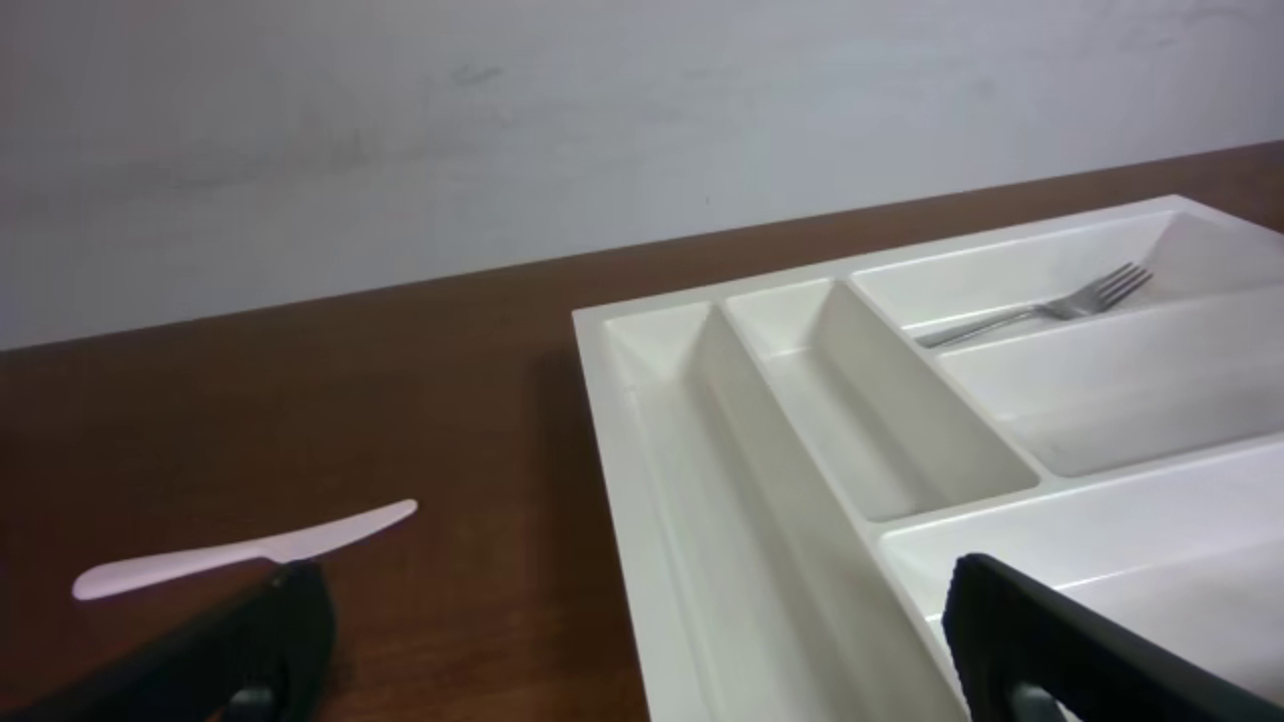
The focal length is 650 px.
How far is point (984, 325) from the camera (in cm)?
43.4
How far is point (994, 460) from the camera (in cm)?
28.3
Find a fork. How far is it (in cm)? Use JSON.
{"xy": [1098, 297], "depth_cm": 44.7}
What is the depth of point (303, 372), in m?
0.50
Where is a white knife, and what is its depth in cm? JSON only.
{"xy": [113, 578], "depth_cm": 33.7}
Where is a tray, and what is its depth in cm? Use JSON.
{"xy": [1094, 500], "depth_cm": 25.5}
